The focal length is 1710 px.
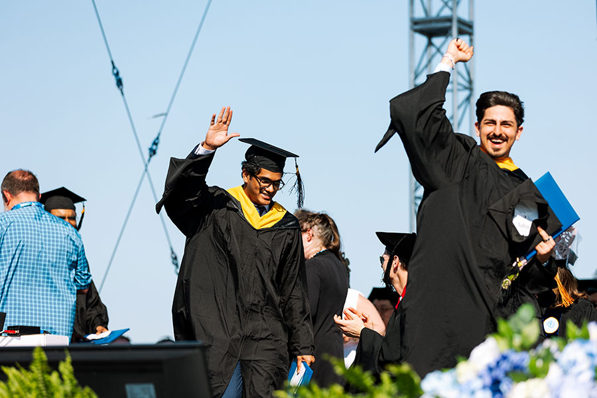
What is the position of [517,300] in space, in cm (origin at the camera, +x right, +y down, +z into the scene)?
(83, 39, 646)

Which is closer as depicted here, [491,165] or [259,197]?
[491,165]

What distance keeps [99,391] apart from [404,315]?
9.72 feet

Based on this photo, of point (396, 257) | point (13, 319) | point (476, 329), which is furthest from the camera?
point (13, 319)

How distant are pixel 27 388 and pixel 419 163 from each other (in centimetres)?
317

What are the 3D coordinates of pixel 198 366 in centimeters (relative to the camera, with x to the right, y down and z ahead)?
(-21, 35, 360)

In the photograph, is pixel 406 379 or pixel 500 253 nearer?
pixel 406 379

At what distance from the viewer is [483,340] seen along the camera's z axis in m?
6.24

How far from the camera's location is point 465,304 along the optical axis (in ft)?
20.5

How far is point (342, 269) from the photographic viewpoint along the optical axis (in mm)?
11562

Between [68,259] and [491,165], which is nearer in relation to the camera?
[491,165]

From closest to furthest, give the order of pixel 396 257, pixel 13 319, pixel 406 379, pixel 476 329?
pixel 406 379, pixel 476 329, pixel 396 257, pixel 13 319

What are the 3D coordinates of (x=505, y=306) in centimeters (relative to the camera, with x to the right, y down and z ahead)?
(77, 40, 634)

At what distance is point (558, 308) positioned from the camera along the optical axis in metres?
10.6

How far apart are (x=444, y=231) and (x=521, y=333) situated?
3478 mm

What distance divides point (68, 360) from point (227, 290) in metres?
5.32

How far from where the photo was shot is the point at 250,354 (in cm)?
875

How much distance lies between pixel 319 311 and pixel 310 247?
1.89ft

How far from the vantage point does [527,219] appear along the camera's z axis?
6.31 m

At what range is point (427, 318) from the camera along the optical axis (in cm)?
633

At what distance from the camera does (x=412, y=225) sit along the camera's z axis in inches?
864

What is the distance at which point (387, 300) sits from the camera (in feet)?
64.0

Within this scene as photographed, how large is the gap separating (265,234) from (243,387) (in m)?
0.89
